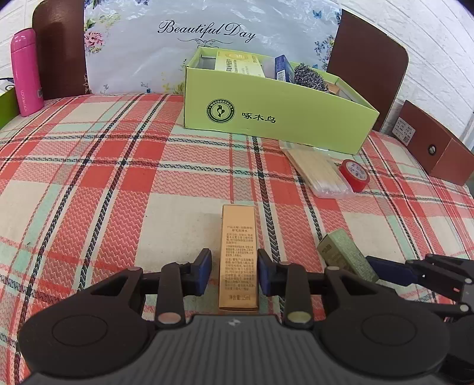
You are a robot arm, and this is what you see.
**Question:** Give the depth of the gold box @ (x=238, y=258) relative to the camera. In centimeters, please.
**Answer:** Approx. 13.3 centimeters

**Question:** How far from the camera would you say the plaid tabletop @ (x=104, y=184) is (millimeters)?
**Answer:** Approx. 197 millimeters

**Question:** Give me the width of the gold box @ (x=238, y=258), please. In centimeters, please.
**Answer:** Approx. 2.3 centimeters

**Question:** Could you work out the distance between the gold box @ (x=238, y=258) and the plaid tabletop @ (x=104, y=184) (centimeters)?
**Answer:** Approx. 15.9 centimeters

